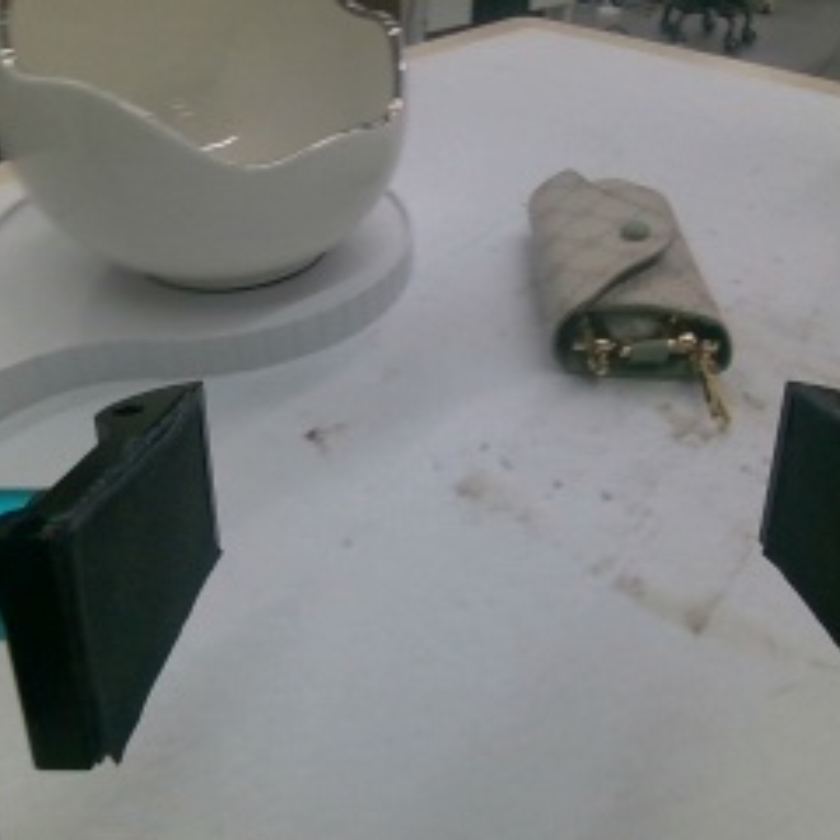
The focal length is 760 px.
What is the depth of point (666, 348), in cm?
25.4
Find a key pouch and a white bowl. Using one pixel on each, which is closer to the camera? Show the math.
Key pouch: pixel (638, 323), depth ≈ 25.5 cm
White bowl: pixel (197, 113), depth ≈ 31.2 cm
Compare the depths: 25.5 < 31.2
Closer to the camera: key pouch
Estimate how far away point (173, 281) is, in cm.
25.8
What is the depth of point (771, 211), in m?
0.382
